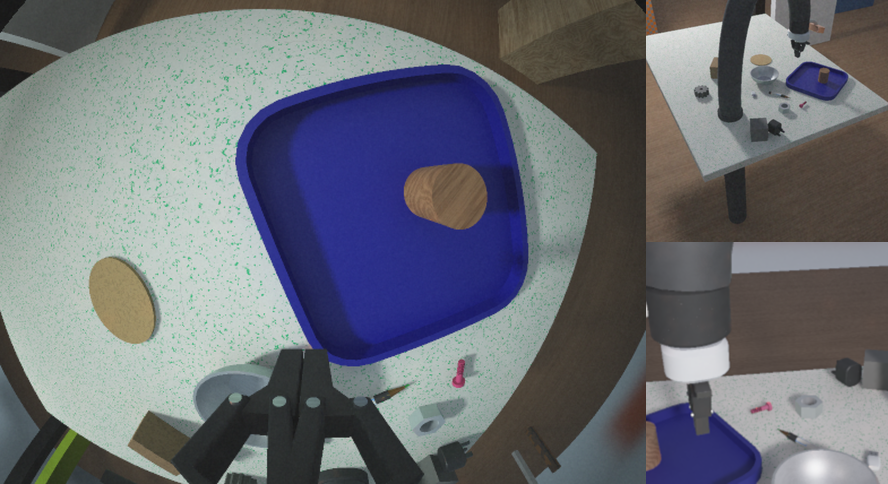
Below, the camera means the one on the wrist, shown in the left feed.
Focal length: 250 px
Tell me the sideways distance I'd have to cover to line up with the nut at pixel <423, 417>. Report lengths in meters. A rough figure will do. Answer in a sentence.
I need to move sideways to line up with the nut at pixel <423, 417>, and the move is 0.12 meters right.
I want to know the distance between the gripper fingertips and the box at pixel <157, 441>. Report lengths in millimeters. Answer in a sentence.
The gap between the jaw tips and the box at pixel <157, 441> is about 310 millimeters.
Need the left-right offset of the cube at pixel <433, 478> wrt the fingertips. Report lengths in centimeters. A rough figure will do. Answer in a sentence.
Lining my fingers up with the cube at pixel <433, 478> takes a sideways move of 17 centimeters right.
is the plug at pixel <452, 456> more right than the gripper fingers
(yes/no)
yes
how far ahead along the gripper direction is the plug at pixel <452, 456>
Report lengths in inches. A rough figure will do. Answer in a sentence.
Ignoring sideways offset, the plug at pixel <452, 456> is ahead of the fingertips along the gripper's axis by 3 inches.
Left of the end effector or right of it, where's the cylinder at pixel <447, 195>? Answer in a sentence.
With respect to the fingers, the cylinder at pixel <447, 195> is located on the right.
